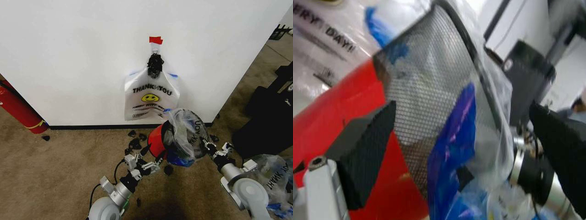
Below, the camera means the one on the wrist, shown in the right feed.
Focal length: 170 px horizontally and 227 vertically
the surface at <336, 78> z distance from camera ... 0.378 m
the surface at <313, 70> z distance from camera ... 0.364 m
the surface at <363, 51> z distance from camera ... 0.375 m
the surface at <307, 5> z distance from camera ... 0.322 m
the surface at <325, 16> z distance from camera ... 0.342 m
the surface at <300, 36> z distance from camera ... 0.333 m
